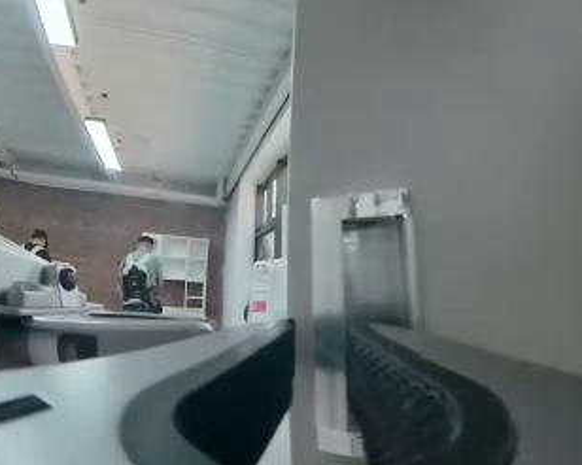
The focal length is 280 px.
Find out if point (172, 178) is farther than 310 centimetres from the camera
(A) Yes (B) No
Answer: A
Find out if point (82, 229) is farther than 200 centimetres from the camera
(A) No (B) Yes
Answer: B
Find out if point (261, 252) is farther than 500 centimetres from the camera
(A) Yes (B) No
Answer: B
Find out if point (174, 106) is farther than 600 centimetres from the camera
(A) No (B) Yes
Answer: A
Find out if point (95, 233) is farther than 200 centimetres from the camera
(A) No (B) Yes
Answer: B
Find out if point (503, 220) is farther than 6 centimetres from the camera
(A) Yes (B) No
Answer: A
